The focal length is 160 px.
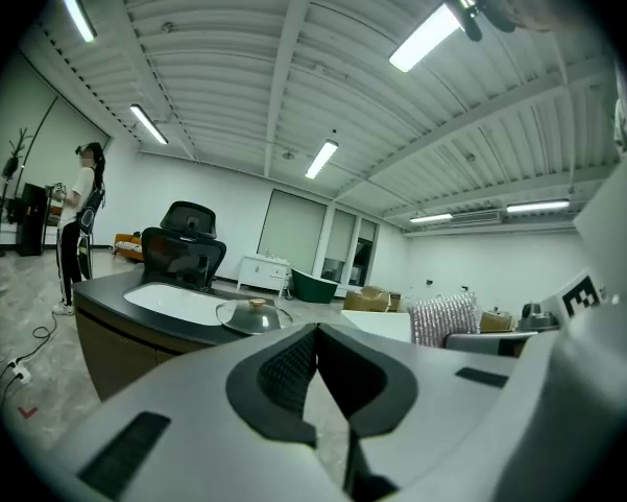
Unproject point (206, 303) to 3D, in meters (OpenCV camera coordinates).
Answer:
(-0.468, 0.229, 0.595)

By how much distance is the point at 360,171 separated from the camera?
9.514ft

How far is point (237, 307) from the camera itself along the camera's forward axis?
62.4cm

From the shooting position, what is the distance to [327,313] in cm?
302.7

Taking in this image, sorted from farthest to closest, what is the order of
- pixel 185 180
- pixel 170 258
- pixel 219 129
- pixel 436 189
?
1. pixel 185 180
2. pixel 436 189
3. pixel 219 129
4. pixel 170 258

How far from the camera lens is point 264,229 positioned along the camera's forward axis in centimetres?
384.9

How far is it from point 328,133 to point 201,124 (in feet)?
7.543

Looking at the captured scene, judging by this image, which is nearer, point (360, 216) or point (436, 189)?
point (436, 189)

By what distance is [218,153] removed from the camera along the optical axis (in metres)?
3.036

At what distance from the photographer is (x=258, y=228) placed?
3.732 metres

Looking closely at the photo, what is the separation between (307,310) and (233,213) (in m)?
2.788

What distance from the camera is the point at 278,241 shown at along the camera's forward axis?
397.4cm

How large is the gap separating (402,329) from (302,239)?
3.320 meters

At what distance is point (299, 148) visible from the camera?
8.379 ft

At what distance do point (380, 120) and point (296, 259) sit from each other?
3.459 metres

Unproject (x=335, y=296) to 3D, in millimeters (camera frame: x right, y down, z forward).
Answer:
(622, 1315, 4373)

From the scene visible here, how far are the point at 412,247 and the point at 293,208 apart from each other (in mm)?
4190

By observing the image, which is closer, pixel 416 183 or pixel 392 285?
pixel 416 183

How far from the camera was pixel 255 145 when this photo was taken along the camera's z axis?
262.7cm

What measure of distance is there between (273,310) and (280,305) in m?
2.392

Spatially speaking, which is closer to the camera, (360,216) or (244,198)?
(244,198)

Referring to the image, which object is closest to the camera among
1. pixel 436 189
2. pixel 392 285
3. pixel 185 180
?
pixel 436 189

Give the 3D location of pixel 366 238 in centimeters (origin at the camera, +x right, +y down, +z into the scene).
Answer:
(169.0, -39.6, 483.3)
